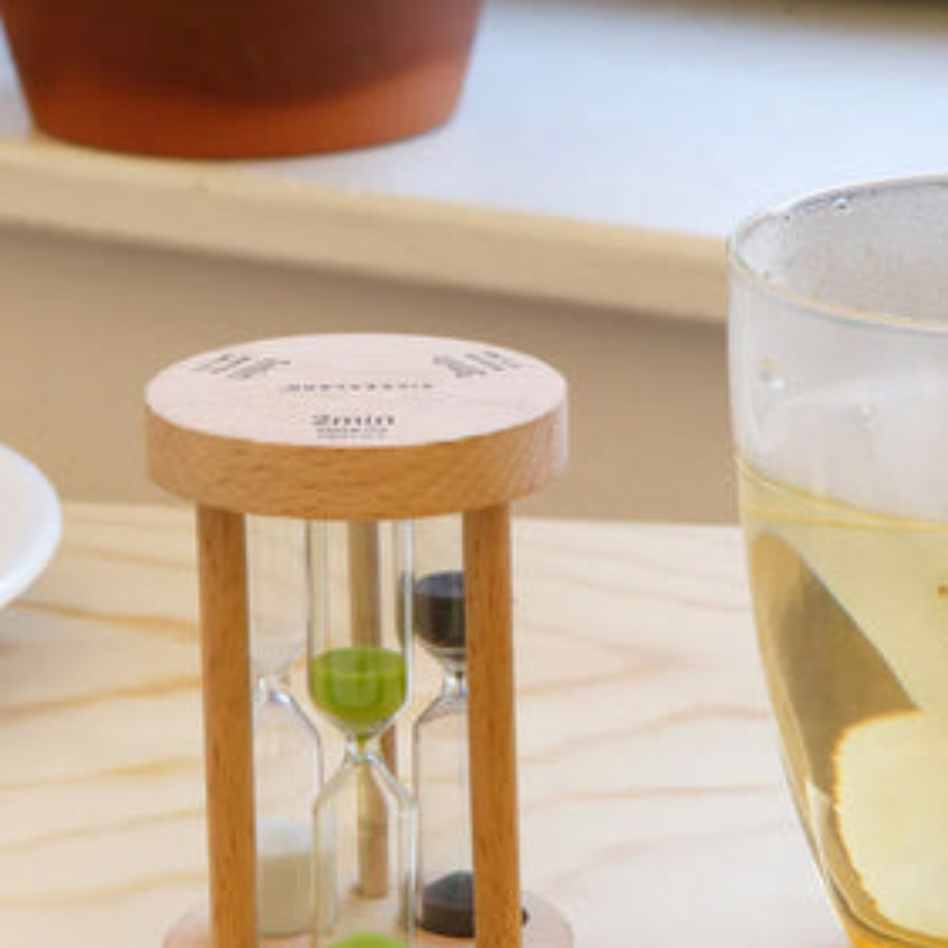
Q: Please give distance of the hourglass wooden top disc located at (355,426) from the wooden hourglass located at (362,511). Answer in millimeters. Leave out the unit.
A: 13
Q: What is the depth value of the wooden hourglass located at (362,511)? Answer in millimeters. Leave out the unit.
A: 576
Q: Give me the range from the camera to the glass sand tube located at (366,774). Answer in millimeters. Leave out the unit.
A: 611
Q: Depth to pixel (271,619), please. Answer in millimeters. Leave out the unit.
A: 614
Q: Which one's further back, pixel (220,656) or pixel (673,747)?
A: pixel (673,747)
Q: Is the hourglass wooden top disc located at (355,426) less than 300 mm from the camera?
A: No
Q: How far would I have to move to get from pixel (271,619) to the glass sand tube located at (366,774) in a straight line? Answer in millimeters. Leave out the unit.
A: 26
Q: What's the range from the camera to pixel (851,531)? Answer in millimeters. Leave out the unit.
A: 597
